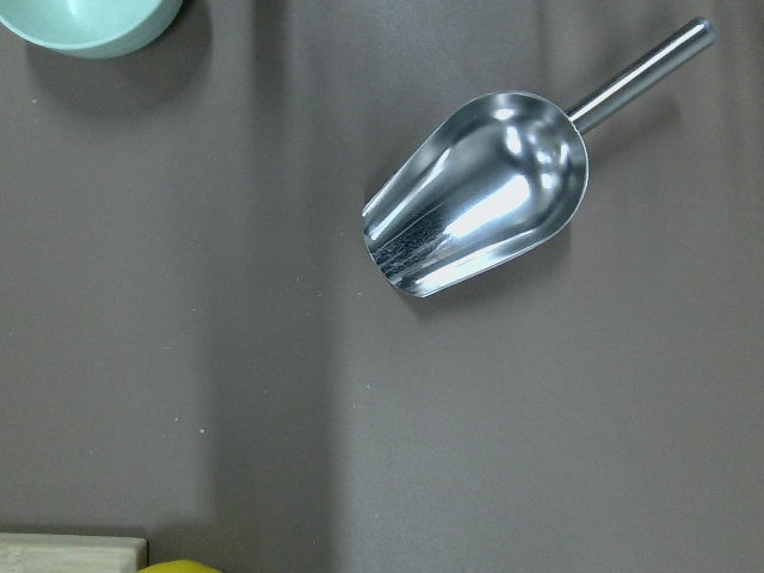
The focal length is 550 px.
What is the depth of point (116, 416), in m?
0.38
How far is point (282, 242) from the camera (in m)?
0.38
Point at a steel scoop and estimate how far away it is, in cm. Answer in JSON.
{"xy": [494, 184], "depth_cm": 34.1}
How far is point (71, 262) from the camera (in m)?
0.38
